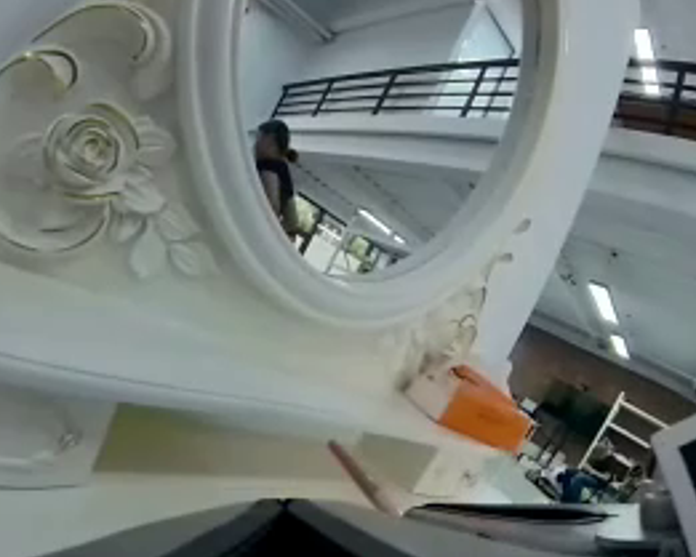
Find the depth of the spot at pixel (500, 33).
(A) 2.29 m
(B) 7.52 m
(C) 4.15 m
C
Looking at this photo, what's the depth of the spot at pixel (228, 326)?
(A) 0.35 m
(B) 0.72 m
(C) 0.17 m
A
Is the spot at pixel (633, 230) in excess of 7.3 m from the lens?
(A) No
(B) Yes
A
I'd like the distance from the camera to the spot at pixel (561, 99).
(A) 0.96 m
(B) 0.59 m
B
